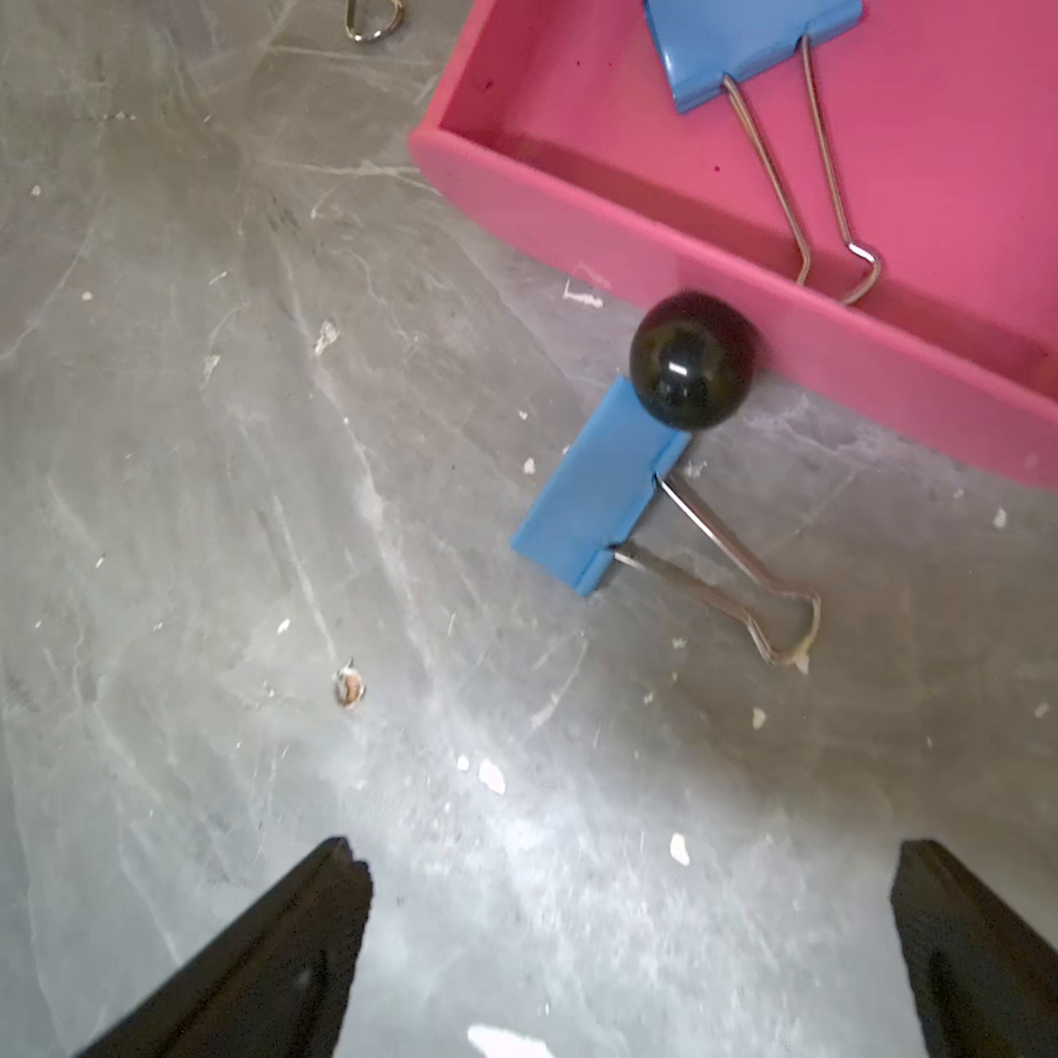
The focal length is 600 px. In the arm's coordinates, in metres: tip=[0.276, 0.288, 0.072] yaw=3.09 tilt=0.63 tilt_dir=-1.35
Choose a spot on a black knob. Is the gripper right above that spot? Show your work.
Black knob: pixel (690, 360)
Spot straight below the gripper: (670, 769)
Gap right in the image ≈ 0.009 m
Gap up in the image ≈ 0.093 m
Image right, in the arm's axes = (cos(yaw), sin(yaw)) = (cos(3.09), sin(3.09)) = (-0.999, 0.052)
Image up, in the arm's axes = (-sin(yaw), cos(yaw)) = (-0.052, -0.999)
Move = gap right × image right + gap up × image up = 0.009 × (-0.999, 0.052) + 0.093 × (-0.052, -0.999) = (-0.014, -0.092) m
Target = tip + move = (0.276, 0.288) + (-0.014, -0.092) = (0.262, 0.196) m
Distance to move = √((-0.014)² + (-0.092)²) = 0.093 m
Lined up (within 0.02 m)? 0.093 ≥ 0.02, so no
